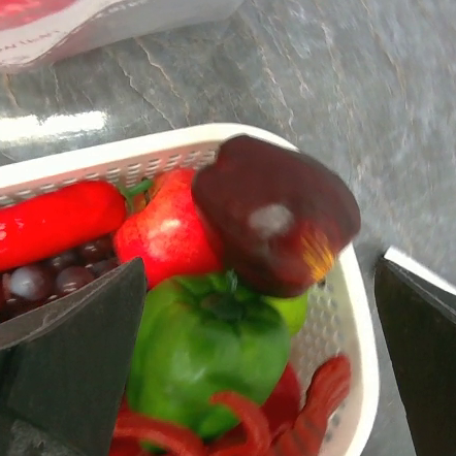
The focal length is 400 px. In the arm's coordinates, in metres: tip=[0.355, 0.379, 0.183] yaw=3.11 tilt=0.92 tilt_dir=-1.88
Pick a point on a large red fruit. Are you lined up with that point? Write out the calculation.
Large red fruit: pixel (164, 234)
Going straight down, the gripper lands at: (224, 261)
Error right in the picture: about -0.024 m
Error up in the picture: about 0.012 m
Picture right, in the arm's axes = (cos(yaw), sin(yaw)) = (cos(3.11), sin(3.11)) = (-1.000, 0.032)
Picture up, in the arm's axes = (-sin(yaw), cos(yaw)) = (-0.032, -1.000)
Move = error right * picture right + error up * picture up = -0.024 * (-1.000, 0.032) + 0.012 * (-0.032, -1.000) = (0.024, -0.013) m
Target = tip + move = (0.355, 0.379) + (0.024, -0.013) = (0.379, 0.366) m
Length of the move = sqrt(0.024^2 + (-0.013)^2) = 0.027 m
Lined up (within 0.02 m)? 0.027 >= 0.02, so no
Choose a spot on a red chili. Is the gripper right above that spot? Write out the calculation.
Red chili: pixel (20, 234)
Going straight down, the gripper lands at: (224, 261)
Error right in the picture: about -0.094 m
Error up in the picture: about 0.013 m
Picture right, in the arm's axes = (cos(yaw), sin(yaw)) = (cos(3.11), sin(3.11)) = (-1.000, 0.032)
Picture up, in the arm's axes = (-sin(yaw), cos(yaw)) = (-0.032, -1.000)
Move = error right * picture right + error up * picture up = -0.094 * (-1.000, 0.032) + 0.013 * (-0.032, -1.000) = (0.094, -0.016) m
Target = tip + move = (0.355, 0.379) + (0.094, -0.016) = (0.449, 0.363) m
Length of the move = sqrt(0.094^2 + (-0.016)^2) = 0.095 m
Lined up (within 0.02 m)? 0.095 >= 0.02, so no
